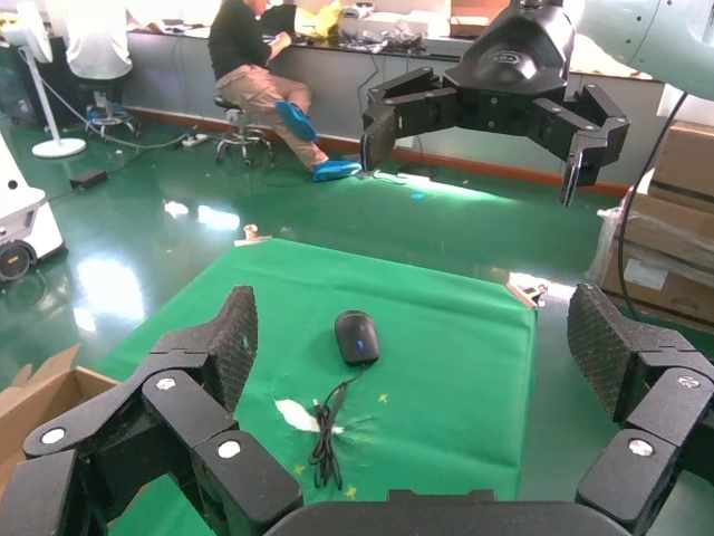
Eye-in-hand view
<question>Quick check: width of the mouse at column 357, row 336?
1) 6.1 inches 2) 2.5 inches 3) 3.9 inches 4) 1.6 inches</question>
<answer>2)</answer>
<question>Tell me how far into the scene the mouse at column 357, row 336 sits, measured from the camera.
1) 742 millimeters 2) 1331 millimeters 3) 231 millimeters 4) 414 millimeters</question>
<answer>1)</answer>
